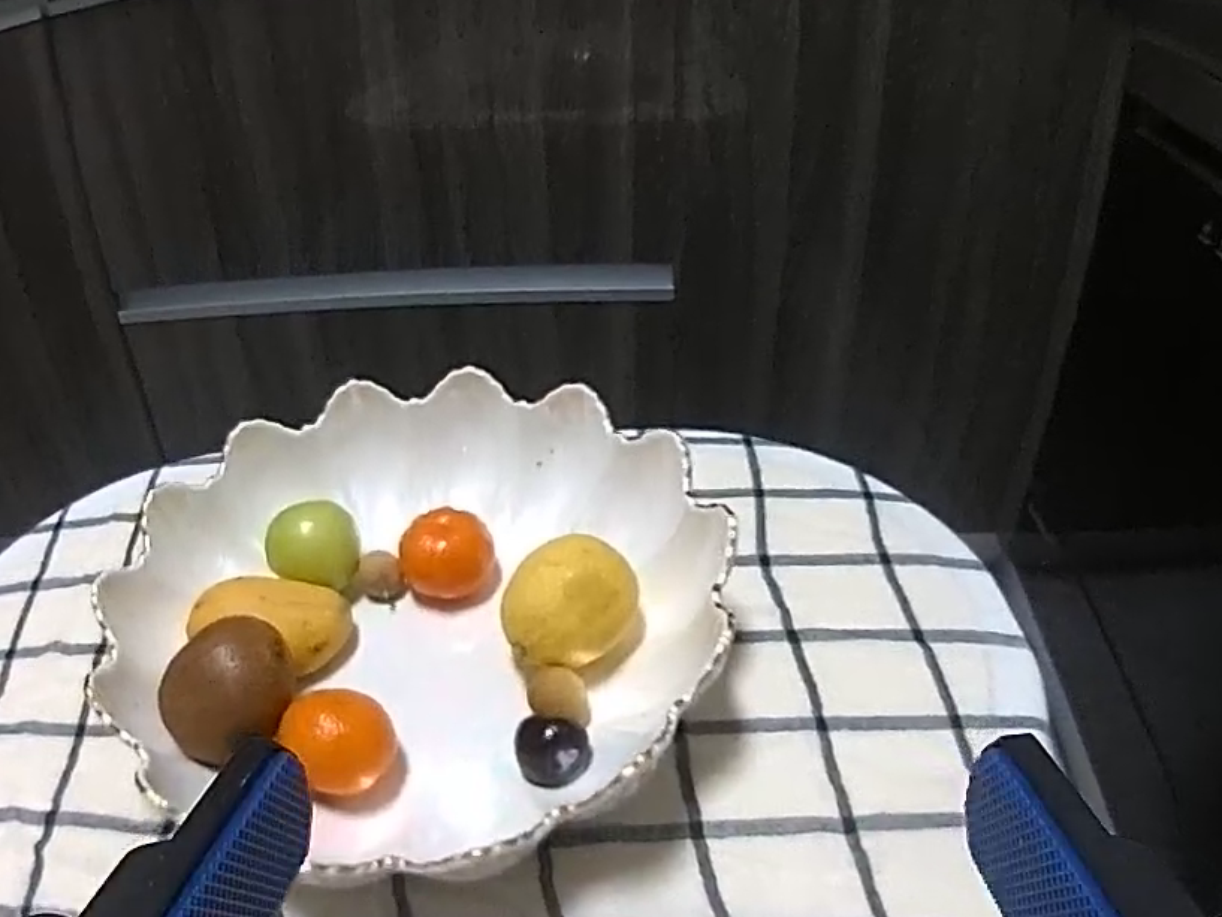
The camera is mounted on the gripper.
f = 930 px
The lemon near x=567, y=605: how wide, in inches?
~2.4 inches.
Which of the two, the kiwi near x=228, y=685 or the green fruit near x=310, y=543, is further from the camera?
The green fruit.
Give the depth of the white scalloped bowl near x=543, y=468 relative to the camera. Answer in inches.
~19.0 inches.
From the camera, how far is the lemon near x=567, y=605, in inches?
~14.9 inches.
